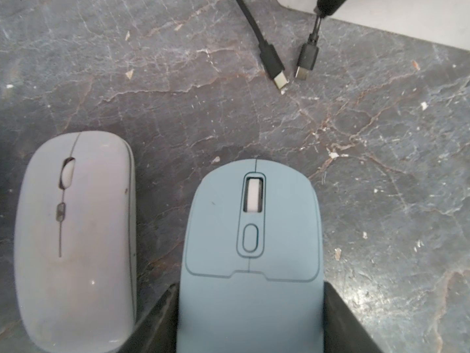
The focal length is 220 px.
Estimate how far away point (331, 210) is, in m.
0.128
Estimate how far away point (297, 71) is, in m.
0.134
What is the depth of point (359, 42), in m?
0.139
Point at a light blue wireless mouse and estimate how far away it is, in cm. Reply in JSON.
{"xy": [275, 219], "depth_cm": 9.3}
